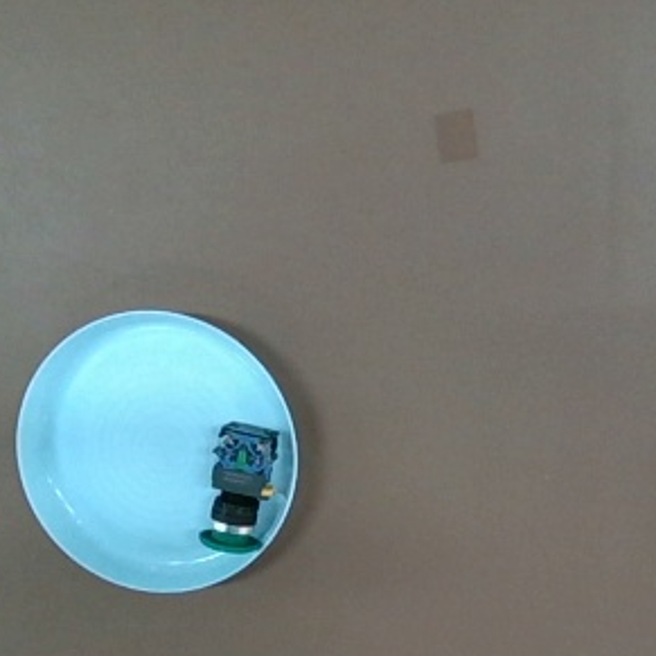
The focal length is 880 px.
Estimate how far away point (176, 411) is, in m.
0.570
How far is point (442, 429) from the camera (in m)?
0.560
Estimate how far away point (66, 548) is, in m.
0.571
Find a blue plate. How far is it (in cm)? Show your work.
Pixel: (127, 402)
Edges: (16, 451), (296, 451)
Apparent span = 296 - 16 = 280 px
Real span: about 18.4 cm
Depth = focal length * real span / apparent span = 880 * 18.4 / 280 = 57.8 cm
